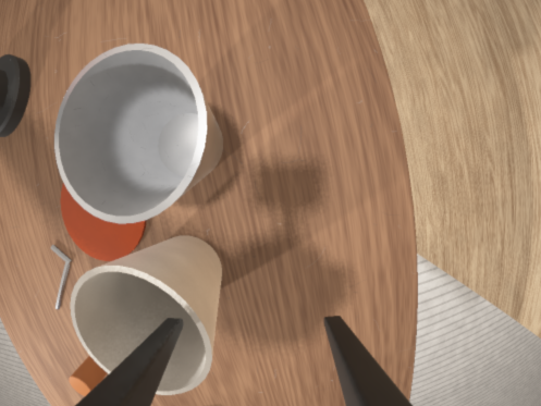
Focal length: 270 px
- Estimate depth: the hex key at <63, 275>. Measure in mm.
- About 205 mm.
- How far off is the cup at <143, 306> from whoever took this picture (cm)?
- About 17.0 cm.
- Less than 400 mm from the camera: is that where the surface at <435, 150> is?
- No.
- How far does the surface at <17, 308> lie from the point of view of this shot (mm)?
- About 219 mm.
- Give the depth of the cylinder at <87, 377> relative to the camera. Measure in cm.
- About 18.4 cm.
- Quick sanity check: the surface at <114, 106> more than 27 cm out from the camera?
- No.
